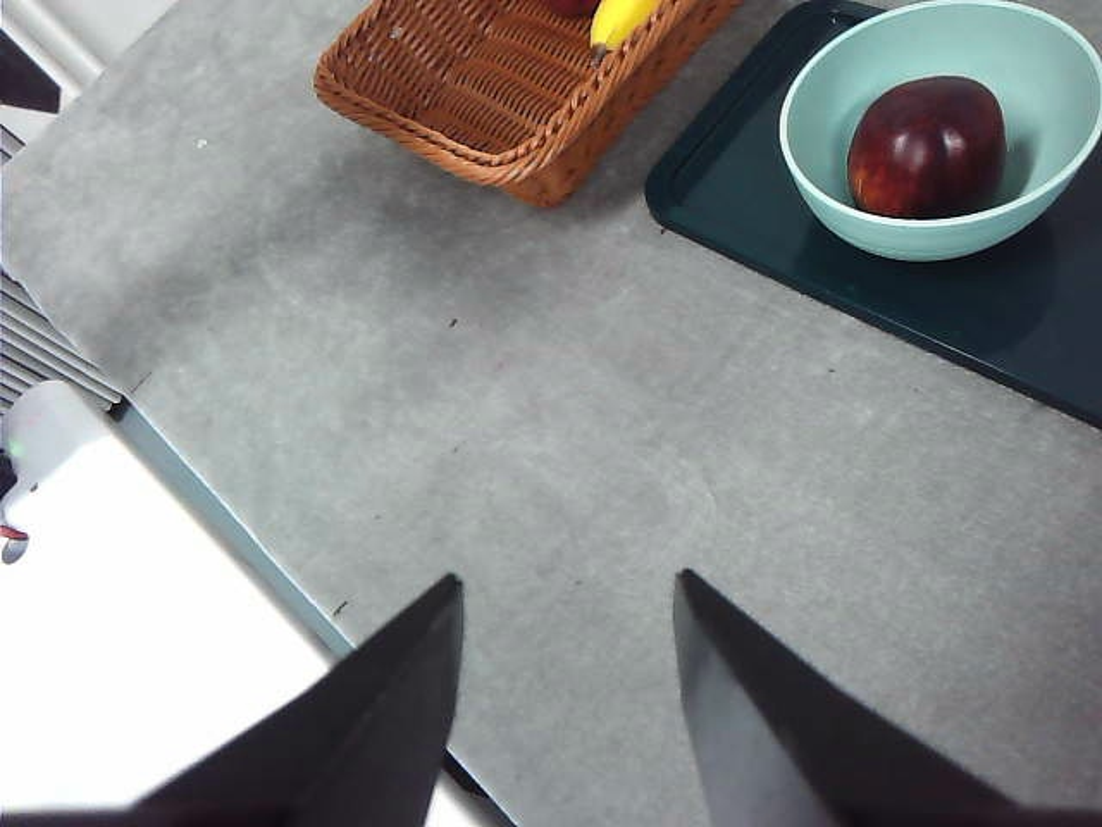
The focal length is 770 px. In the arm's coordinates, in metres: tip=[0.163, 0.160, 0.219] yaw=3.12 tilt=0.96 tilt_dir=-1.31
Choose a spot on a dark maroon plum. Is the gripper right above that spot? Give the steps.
Dark maroon plum: pixel (928, 145)
Going straight down, the gripper lands at: (760, 758)
Gap right in the picture ≈ 0.101 m
Gap up in the picture ≈ 0.209 m
Picture right, in the arm's axes = (cos(yaw), sin(yaw)) = (cos(3.12), sin(3.12)) = (-1.000, 0.022)
Picture up, in the arm's axes = (-sin(yaw), cos(yaw)) = (-0.022, -1.000)
Move = gap right × picture right + gap up × picture up = 0.101 × (-1.000, 0.022) + 0.209 × (-0.022, -1.000) = (-0.106, -0.207) m
Target = tip + move = (0.163, 0.160) + (-0.106, -0.207) = (0.057, -0.047) m
Length of the move = √((-0.106)² + (-0.207)²) = 0.233 m
Lined up (within 0.02 m)? 0.233 ≥ 0.02, so no
